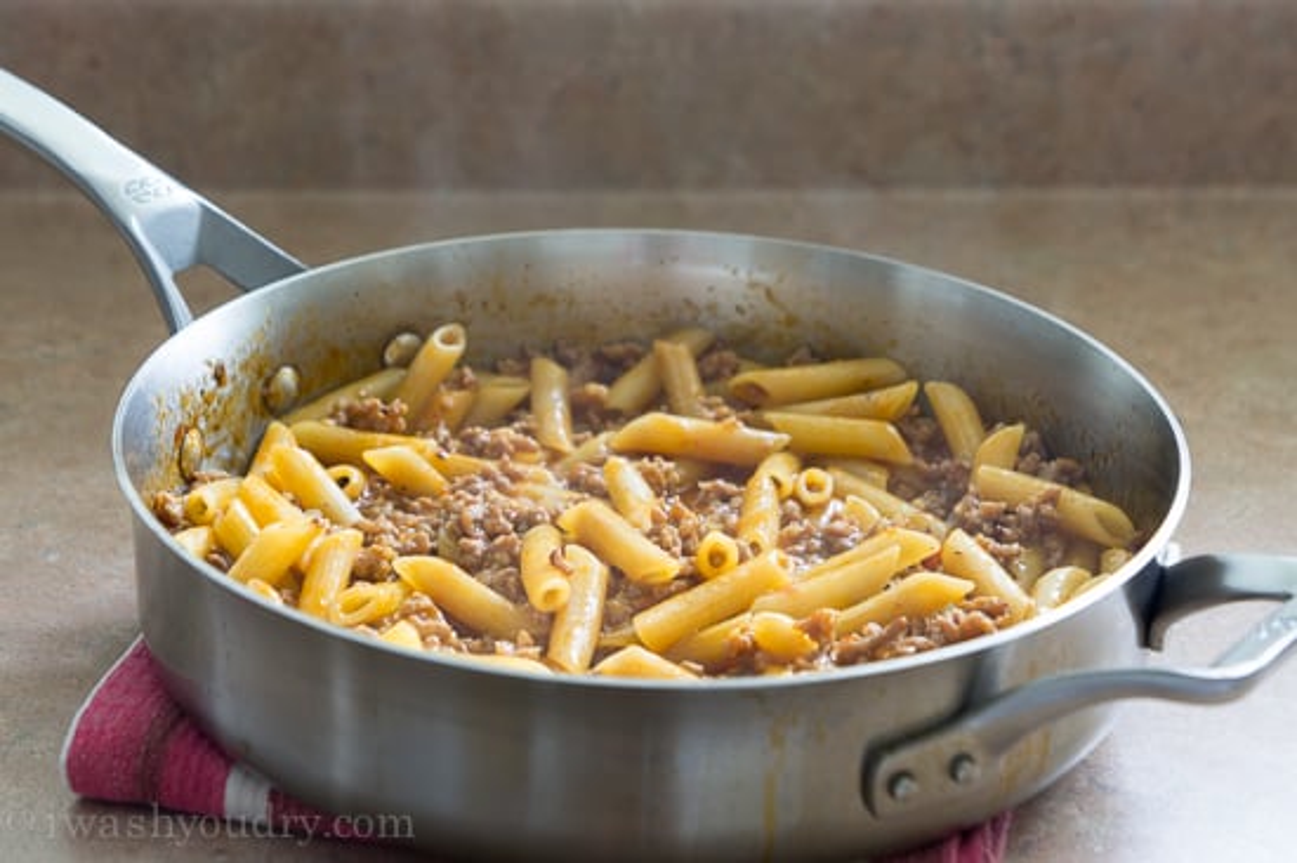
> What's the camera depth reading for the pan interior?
Around 76.4cm
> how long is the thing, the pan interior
Around 26.5cm
